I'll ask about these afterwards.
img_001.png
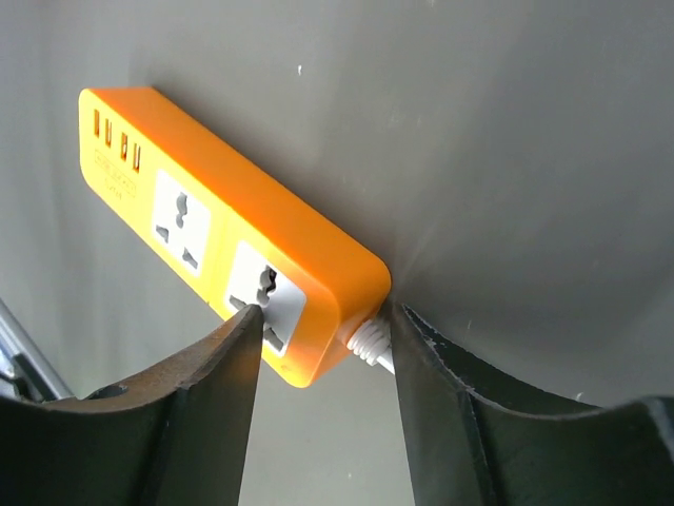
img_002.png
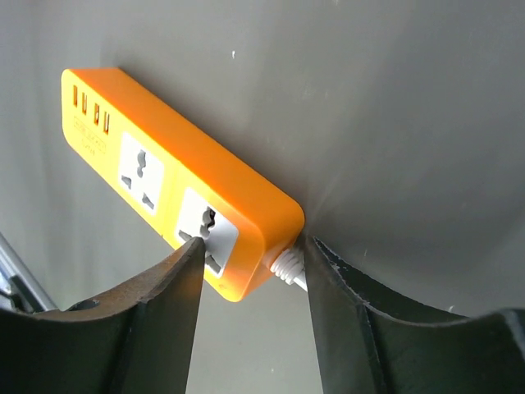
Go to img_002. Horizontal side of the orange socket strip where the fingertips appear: right
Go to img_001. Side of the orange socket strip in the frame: left.
